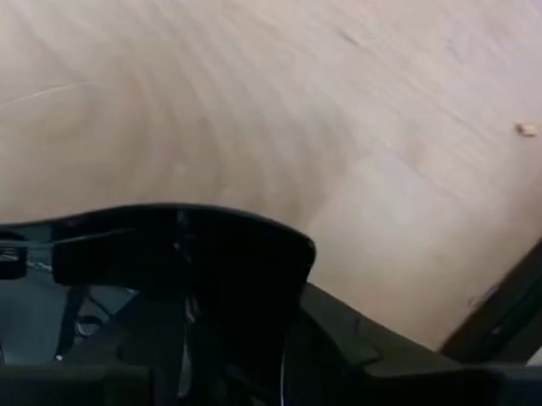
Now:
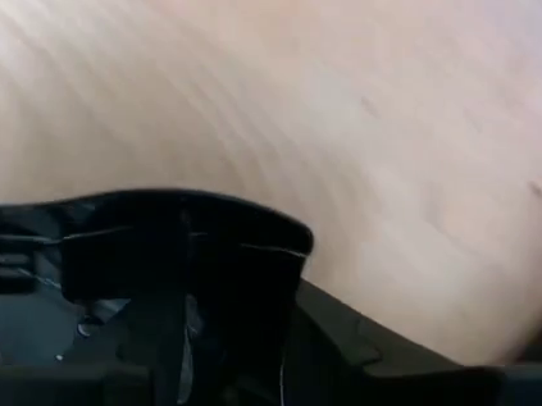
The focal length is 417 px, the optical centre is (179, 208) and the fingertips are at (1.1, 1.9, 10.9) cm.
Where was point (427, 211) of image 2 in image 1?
[405, 152]
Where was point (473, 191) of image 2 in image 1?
[455, 131]
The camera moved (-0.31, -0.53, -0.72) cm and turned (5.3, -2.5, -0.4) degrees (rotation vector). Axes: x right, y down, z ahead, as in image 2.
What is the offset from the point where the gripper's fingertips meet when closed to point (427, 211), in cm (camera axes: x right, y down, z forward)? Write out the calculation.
In image 1: (405, 152)
Lens distortion: small, but the shift is too small to rely on once the turn is undone
Depth by eye ≈ 11.6 cm
Right of the camera = (x − centre x) × depth / focal length = (427 − 179) × 11.6 / 417 = 6.9 cm
Down from the camera = (y − centre y) × depth / focal length = (211 − 208) × 11.6 / 417 = 0.1 cm
From the fingertips = (right, down, depth) − fingertips = (6.9, 0.1, 11.6) − (1.1, 1.9, 10.9) = (5.8, -1.8, 0.7) cm
Between the fingers? no
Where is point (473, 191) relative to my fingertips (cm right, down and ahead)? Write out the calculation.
In image 1: (455, 131)
Lens distortion: small
Without the rotation = (455, 131) rotated by (-5.3, 2.5, 0.4) degrees = (479, 171)
Disparity in y = 171 − 191 = -20 px
Pixels from centre = 171 − 208 = -37 px
Depth = (focal length × move down − pixels from centre × move ahead) / disparity = (417 × (-0.53) − (-37) × (-0.72)) / (-20) = (-221.01 − 26.64) / (-20) = -247.65 / (-20) = 12.4 cm
Right of the camera ≈ 8.9 cm
Down from the camera ≈ -0.5 cm
From the fingertips = (right, down, depth) − fingertips = (8.9, -0.5, 12.4) − (1.1, 1.9, 10.9) = (7.8, -2.4, 1.5) cm
Between the fingers? no
